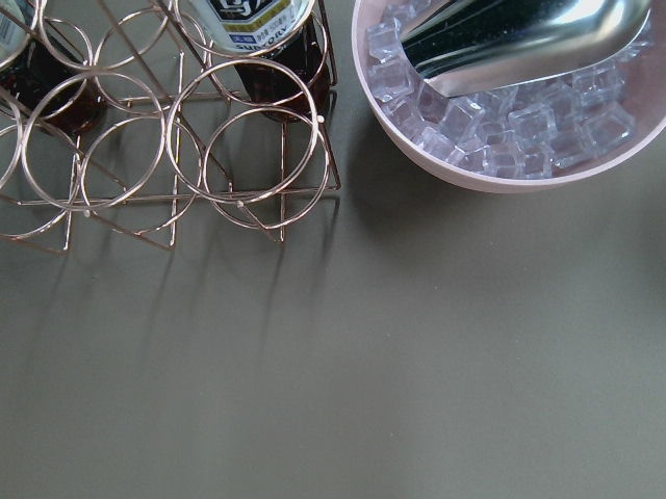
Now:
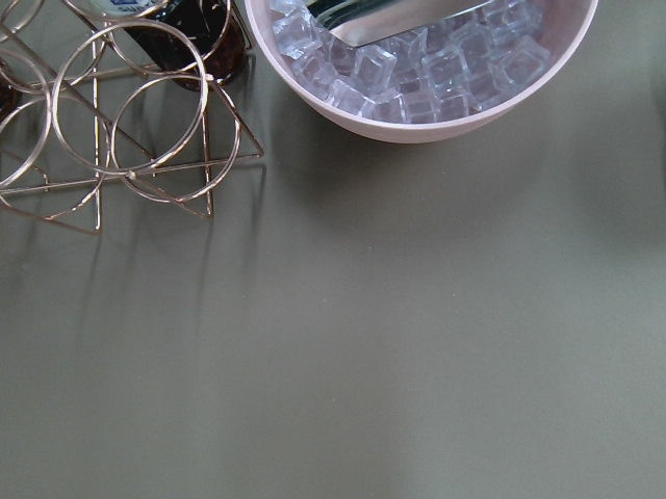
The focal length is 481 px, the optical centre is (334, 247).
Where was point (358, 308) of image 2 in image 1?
[421, 345]
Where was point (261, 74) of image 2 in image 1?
[341, 110]
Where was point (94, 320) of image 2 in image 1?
[160, 333]
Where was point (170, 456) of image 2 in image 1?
[224, 474]
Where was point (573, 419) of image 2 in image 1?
[628, 474]
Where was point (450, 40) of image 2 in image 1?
[536, 97]
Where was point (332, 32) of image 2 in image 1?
[427, 81]
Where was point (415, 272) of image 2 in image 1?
[480, 315]
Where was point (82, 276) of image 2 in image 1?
[152, 288]
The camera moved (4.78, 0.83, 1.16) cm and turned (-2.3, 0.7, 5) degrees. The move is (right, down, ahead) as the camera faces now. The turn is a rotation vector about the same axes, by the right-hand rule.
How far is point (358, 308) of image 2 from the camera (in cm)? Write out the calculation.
Same point in image 1: (421, 345)
Lens distortion: small
Without the rotation = (421, 345) rotated by (2.3, -0.7, -5) degrees = (422, 317)
Parallax in x = 422 − 358 = 64 px
Pixels from centre = 422 − 334 = 88 px
Depth = (focal length × move right − pixels from centre × move ahead) / parallax = (481 × 4.78 − 88 × 1.16) / 64 = (2299.18 − 102.08) / 64 = 2197.1 / 64 = 34.3 cm
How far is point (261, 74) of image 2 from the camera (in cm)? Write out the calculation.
Same point in image 1: (341, 110)
Lens distortion: small
Without the rotation = (341, 110) rotated by (2.3, -0.7, -5) degrees = (322, 89)
Parallax in x = 322 − 261 = 61 px
Pixels from centre = 322 − 334 = -12 px
Depth = (focal length × move right − pixels from centre × move ahead) / parallax = (481 × 4.78 − (-12) × 1.16) / 61 = (2299.18 − (-13.92)) / 61 = 2313.1 / 61 = 37.9 cm
